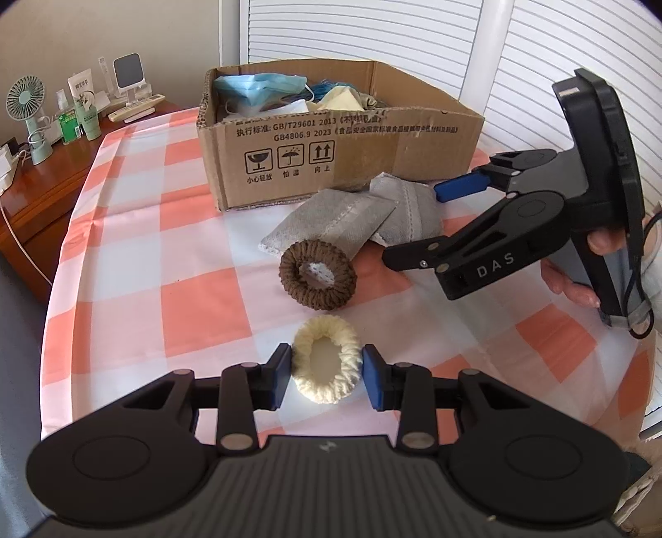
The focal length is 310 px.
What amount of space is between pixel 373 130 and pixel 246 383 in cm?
20.8

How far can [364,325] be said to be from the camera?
18.5 centimetres

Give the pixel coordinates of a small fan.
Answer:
(29, 108)

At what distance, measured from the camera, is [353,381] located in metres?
0.144

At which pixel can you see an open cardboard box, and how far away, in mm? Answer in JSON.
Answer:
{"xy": [331, 145], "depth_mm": 221}

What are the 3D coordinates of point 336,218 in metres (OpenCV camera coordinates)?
(0.006, -0.041, 0.211)

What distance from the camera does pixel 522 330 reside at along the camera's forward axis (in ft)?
0.611

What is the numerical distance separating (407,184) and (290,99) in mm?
224

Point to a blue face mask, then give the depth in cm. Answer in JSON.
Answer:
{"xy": [259, 89], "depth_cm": 29.8}

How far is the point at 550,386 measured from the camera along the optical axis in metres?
0.158

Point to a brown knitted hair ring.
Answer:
(317, 279)

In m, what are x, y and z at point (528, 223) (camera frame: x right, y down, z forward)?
(0.104, -0.028, 0.133)

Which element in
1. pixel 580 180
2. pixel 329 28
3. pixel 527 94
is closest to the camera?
pixel 580 180

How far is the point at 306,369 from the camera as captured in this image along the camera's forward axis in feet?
0.481

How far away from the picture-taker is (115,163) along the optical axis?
287 millimetres

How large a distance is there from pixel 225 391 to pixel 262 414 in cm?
7.5

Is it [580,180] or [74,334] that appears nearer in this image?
[580,180]

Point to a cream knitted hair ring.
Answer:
[326,366]

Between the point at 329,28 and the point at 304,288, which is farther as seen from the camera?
the point at 329,28

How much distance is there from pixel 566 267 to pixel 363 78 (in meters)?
0.402

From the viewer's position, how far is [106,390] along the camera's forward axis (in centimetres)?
14.0

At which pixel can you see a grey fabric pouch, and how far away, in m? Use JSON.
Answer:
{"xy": [331, 225], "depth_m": 0.207}

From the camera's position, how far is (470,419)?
2.84 inches
